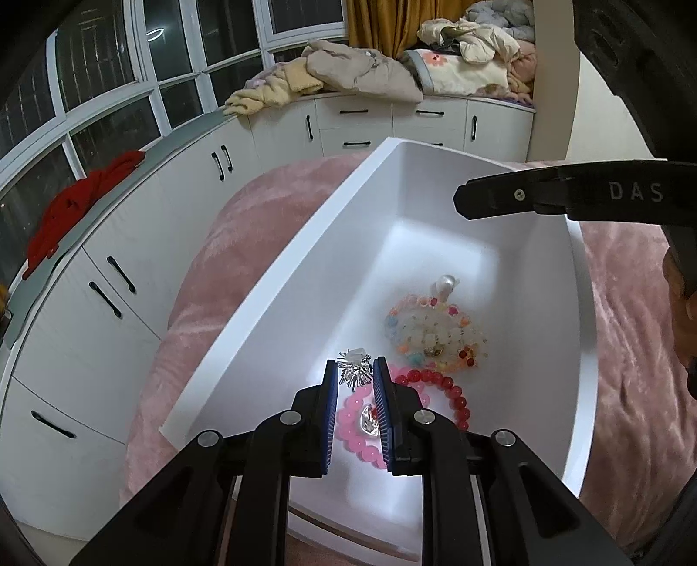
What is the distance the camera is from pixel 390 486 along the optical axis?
0.154 metres

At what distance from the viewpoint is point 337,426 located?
0.602ft

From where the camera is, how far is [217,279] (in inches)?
11.28

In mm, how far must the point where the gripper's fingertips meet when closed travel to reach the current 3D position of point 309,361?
74

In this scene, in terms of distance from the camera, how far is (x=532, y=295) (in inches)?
7.75

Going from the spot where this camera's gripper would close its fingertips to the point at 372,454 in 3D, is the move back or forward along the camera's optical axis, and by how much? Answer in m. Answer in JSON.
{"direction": "forward", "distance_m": 0.038}

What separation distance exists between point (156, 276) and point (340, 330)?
75.7 centimetres

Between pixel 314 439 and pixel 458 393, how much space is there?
0.152 meters

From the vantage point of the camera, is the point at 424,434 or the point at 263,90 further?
the point at 263,90

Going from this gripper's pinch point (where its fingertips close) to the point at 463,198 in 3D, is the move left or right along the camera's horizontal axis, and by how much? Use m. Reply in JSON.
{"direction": "right", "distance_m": 0.065}

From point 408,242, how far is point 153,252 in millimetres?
778

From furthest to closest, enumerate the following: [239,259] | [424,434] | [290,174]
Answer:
[290,174] > [239,259] > [424,434]

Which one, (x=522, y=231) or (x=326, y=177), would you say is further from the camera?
(x=326, y=177)

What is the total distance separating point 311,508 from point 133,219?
0.819 m

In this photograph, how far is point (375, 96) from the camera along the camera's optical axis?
94.9 centimetres

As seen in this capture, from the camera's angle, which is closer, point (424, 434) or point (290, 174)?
point (424, 434)

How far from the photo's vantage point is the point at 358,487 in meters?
0.156

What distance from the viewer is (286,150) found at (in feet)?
4.119

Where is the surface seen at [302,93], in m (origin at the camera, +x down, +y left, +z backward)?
(-0.970, 0.231, -0.985)

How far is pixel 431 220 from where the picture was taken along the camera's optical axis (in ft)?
0.938

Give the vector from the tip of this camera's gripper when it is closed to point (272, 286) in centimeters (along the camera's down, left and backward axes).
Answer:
(-4.0, 4.1, -0.5)

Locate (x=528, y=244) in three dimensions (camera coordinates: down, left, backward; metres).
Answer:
(-0.055, -0.188, -0.232)

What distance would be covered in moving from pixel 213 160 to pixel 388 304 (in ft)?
3.463

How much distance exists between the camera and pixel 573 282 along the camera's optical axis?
5.02 inches

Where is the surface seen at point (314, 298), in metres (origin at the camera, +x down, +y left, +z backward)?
(0.001, 0.024, -0.172)

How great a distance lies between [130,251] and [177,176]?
1.061 feet

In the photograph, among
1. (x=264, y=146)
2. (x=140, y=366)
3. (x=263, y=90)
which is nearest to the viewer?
(x=140, y=366)
